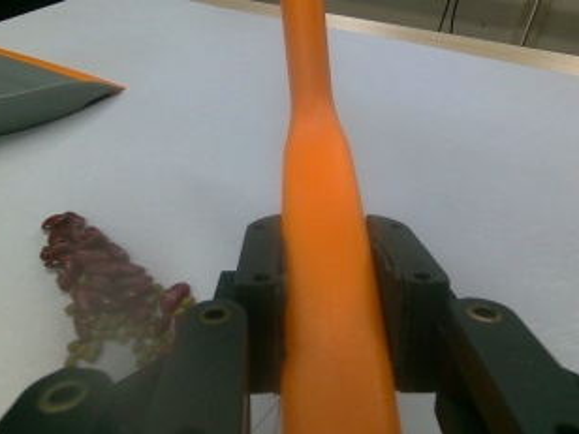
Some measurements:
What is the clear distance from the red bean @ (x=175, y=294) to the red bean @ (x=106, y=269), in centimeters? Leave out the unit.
2.9
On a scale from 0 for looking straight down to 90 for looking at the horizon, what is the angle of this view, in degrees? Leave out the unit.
47
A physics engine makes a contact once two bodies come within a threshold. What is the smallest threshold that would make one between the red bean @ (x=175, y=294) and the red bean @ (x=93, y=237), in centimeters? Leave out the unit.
4.8
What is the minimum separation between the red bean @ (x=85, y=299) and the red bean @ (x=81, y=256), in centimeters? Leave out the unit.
1.5
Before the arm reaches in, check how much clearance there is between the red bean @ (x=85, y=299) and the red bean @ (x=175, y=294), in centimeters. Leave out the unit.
2.6
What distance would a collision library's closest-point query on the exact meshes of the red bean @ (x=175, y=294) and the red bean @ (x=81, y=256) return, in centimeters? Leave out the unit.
3.8
